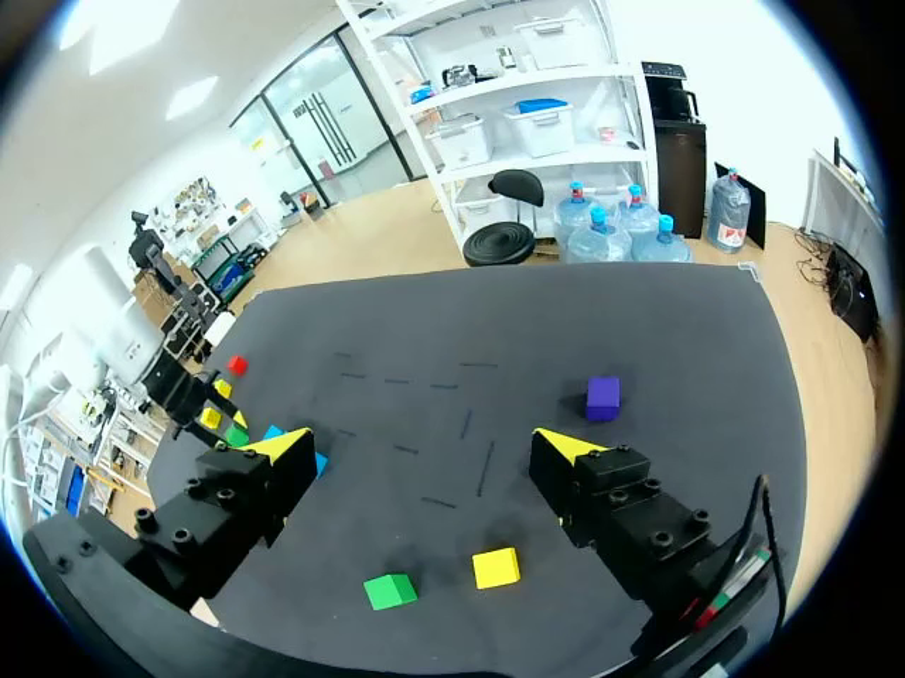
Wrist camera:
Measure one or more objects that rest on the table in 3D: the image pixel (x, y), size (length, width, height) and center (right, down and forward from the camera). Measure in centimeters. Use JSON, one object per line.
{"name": "purple cube", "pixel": [603, 393], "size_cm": [3.1, 3.1, 2.9], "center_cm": [14.1, 6.0, 25.2]}

